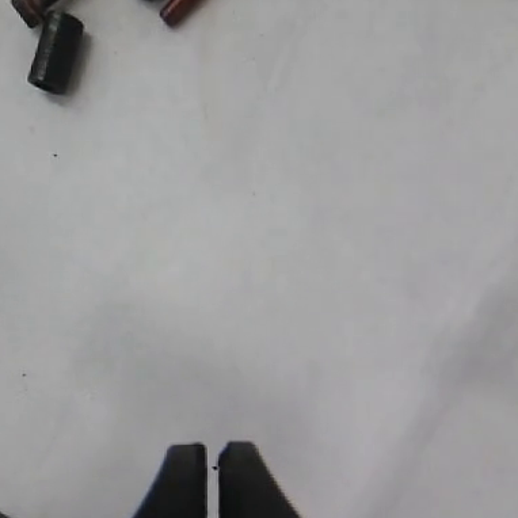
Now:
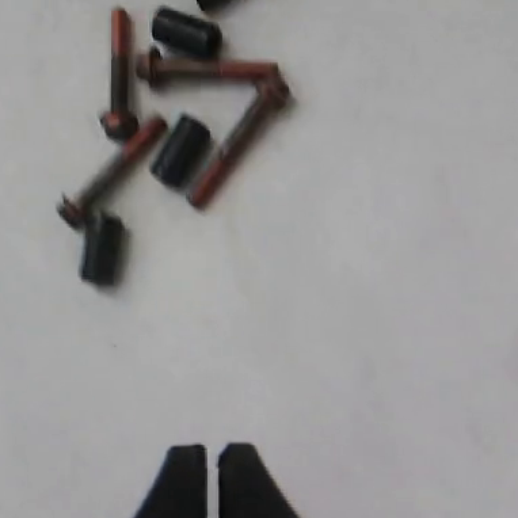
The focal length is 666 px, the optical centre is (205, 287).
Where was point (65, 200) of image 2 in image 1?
out of view
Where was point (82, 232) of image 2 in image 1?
[36, 30]
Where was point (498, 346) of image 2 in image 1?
[449, 214]
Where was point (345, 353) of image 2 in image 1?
[299, 201]
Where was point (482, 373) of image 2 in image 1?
[428, 238]
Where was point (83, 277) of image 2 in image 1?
[31, 80]
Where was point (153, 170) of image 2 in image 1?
out of view
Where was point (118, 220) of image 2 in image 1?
[79, 22]
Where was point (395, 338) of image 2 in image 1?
[351, 193]
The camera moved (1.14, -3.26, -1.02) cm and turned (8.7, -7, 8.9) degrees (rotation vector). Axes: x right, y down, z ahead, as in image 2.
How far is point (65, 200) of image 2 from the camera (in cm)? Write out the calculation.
Match in image 1: out of view, so can't triangulate
Estimated depth ~ 35.3 cm
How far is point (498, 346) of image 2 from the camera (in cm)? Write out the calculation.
Match in image 1: (449, 214)
Lens distortion: small
Corrected for the turn = (449, 214) rotated by (-8.7, 7, -8.9) degrees = (536, 269)
Shift in y = 269 - 346 = -77 px
Pixels from centre = 269 - 287 = -18 px
Depth = (focal length * move down - pixels from centre * move ahead) / shift = (666 * (-3.26) - (-18) * (-1.02)) / (-77) = (-2171.16 - 18.36) / (-77) = -2189.52 / (-77) = 28.4 cm
